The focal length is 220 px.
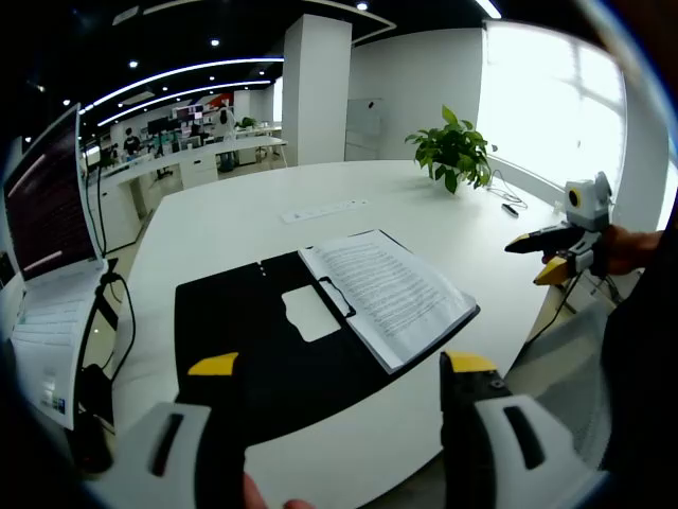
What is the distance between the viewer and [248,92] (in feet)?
17.87

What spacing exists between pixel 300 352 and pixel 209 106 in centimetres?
808.6

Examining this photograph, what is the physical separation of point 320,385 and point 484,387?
0.22m

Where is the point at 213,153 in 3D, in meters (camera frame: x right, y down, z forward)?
(-1.288, -1.018, 1.810)

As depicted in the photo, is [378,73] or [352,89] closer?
[378,73]

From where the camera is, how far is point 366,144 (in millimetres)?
3244

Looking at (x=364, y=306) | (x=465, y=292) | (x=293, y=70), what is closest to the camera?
(x=364, y=306)

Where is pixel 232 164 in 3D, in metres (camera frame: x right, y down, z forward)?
(-2.232, -1.835, 3.923)

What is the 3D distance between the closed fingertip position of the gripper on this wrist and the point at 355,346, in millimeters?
189

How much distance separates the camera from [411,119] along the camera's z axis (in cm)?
244.6

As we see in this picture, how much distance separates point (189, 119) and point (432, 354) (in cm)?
535.6

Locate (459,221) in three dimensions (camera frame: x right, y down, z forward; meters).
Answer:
(0.389, -0.110, 0.660)

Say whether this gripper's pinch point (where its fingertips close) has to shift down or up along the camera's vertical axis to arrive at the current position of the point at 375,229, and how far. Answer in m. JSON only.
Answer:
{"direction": "up", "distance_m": 0.123}

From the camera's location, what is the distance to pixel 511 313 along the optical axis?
33.4 cm

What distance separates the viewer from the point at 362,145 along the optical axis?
3305 millimetres

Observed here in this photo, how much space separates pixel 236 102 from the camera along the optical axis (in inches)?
215.78

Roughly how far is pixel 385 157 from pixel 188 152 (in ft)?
9.02

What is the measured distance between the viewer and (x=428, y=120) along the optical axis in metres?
2.26

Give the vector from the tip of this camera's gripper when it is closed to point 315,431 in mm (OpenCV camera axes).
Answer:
(-33, 138, 75)

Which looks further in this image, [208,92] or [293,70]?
[208,92]

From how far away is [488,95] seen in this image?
1567mm

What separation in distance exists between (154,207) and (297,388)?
3.83 meters

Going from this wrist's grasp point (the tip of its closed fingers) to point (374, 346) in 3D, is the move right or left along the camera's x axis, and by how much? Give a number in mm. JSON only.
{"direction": "right", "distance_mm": 41}

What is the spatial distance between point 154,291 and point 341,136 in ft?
10.17

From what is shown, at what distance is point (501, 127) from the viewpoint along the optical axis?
5.382 feet

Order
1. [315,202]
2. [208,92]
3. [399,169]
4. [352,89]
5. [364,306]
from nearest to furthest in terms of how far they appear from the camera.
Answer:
1. [364,306]
2. [315,202]
3. [399,169]
4. [352,89]
5. [208,92]

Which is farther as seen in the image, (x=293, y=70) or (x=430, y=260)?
(x=293, y=70)
